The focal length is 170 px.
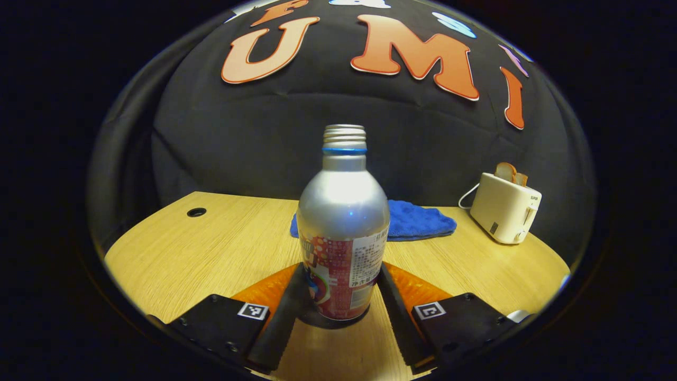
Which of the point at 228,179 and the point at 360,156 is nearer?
the point at 360,156

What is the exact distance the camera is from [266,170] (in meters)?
0.43

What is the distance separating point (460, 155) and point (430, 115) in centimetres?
16.7

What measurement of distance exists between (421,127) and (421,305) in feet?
1.46

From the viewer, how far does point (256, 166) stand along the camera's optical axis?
16.84 inches

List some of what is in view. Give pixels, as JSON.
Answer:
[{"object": "water bottle", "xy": [343, 227]}]

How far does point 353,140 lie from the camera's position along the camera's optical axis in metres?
0.10

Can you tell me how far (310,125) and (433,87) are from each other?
35.7 cm

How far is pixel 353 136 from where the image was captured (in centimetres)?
9.5

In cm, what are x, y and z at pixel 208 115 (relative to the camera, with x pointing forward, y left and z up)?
(35.7, 40.1, 27.6)

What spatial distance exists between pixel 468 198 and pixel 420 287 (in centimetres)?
56.3

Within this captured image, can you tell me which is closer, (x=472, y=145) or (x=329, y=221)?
(x=329, y=221)

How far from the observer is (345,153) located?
0.10 m

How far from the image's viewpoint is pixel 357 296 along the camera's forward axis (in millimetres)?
114

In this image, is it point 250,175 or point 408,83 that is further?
point 250,175

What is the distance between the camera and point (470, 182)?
450mm

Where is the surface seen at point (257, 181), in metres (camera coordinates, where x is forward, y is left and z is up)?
(0.448, 0.229, 0.039)

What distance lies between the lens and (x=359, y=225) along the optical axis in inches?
3.59
